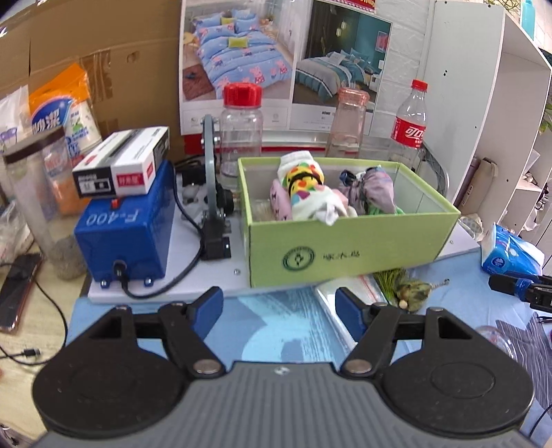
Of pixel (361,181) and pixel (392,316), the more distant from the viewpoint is pixel (361,181).
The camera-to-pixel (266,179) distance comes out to 0.362 m.
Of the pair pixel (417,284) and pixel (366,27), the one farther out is pixel (366,27).
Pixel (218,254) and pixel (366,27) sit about 0.492 m from each other.
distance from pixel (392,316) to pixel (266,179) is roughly 0.301 m
